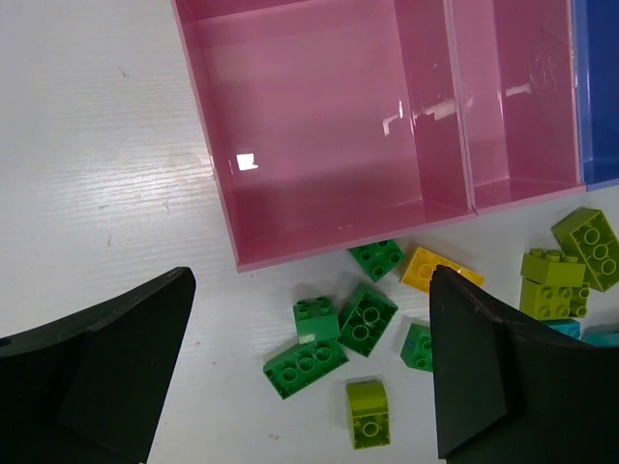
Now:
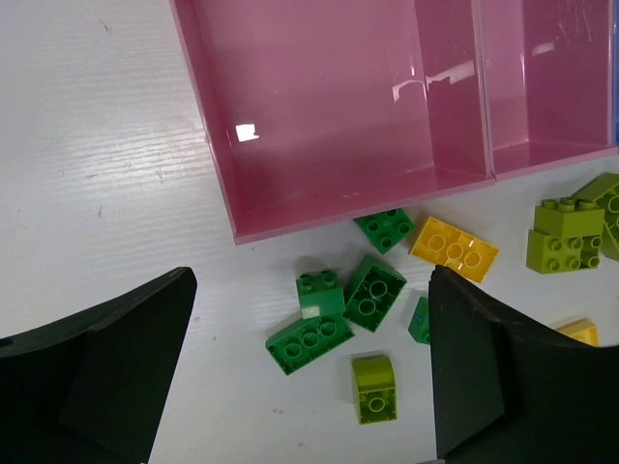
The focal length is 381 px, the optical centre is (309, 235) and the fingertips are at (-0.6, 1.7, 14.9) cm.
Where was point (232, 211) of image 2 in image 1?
[235, 239]
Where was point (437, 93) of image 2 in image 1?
[422, 128]
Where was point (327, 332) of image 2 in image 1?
[322, 356]
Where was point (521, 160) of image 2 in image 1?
[503, 196]
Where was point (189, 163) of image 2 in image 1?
[194, 196]
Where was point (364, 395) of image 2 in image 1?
[357, 419]
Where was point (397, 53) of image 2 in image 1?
[386, 89]
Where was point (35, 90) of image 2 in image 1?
[56, 128]
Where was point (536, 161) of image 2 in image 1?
[516, 197]
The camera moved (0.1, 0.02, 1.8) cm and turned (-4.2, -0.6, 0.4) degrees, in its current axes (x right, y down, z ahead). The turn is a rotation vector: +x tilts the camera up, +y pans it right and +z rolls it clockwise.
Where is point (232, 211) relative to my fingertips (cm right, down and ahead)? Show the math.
Match in image 1: (235, 239)
Lens distortion: small
With the camera's turn undone = (235, 239) rotated by (4.2, 0.6, -0.4) degrees = (239, 212)
Disparity in x = 239 - 232 = 7 px, too small to triangulate
Depth ~ 20.8 cm
Right of the camera = (x - centre x) * depth / focal length = (232 - 309) * 20.8 / 381 = -4.2 cm
Down from the camera = (y - centre y) * depth / focal length = (211 - 235) * 20.8 / 381 = -1.3 cm
Offset = (right, down, depth) - fingertips = (-4.2, -1.3, 20.8) - (-0.6, 1.7, 14.9) = (-3.6, -3.0, 5.9) cm
Is that point where the fingertips would close? no
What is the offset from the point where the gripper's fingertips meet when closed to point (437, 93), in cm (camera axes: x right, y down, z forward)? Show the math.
Match in image 1: (422, 128)
Lens distortion: small
With the camera's turn undone = (422, 128) rotated by (4.2, 0.6, -0.4) degrees = (428, 96)
Disparity in x = 428 - 437 = -9 px, too small to triangulate
Depth ~ 24.9 cm
Right of the camera = (x - centre x) * depth / focal length = (437 - 309) * 24.9 / 381 = 8.4 cm
Down from the camera = (y - centre y) * depth / focal length = (93 - 235) * 24.9 / 381 = -9.3 cm
Offset = (right, down, depth) - fingertips = (8.4, -9.3, 24.9) - (-0.6, 1.7, 14.9) = (9.0, -11.0, 10.0) cm
Is that point where the fingertips would close? no
